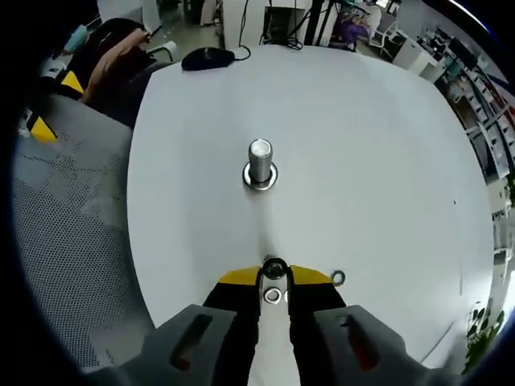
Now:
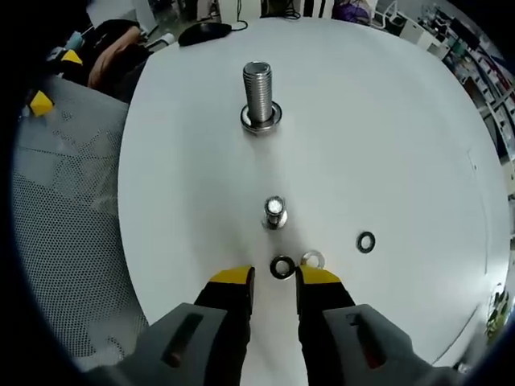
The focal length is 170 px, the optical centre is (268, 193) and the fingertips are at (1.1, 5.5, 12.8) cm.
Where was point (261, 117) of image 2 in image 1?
[261, 179]
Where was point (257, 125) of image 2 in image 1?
[255, 184]
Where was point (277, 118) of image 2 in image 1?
[273, 178]
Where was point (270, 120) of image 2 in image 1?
[268, 181]
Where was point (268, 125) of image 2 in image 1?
[265, 186]
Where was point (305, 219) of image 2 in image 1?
[291, 258]
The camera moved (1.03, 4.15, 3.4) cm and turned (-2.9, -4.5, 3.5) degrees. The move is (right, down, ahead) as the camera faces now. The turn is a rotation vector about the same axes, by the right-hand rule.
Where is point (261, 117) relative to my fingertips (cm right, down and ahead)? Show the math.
Same point in image 1: (261, 179)
Lens distortion: too large to triangulate
Depth by eye ~ 13.3 cm
Right of the camera ~ -0.6 cm
Down from the camera ~ -6.4 cm
Offset = (right, down, depth) - fingertips = (-0.6, -6.4, 13.3) - (1.1, 5.5, 12.8) = (-1.7, -11.9, 0.5) cm
Between the fingers? no
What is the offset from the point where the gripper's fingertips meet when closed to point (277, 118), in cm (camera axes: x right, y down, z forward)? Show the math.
Same point in image 1: (273, 178)
Lens distortion: too large to triangulate
Depth by eye ~ 13.9 cm
Right of the camera ~ 0.8 cm
Down from the camera ~ -6.6 cm
Offset = (right, down, depth) - fingertips = (0.8, -6.6, 13.9) - (1.1, 5.5, 12.8) = (-0.3, -12.1, 1.1) cm
Between the fingers? no
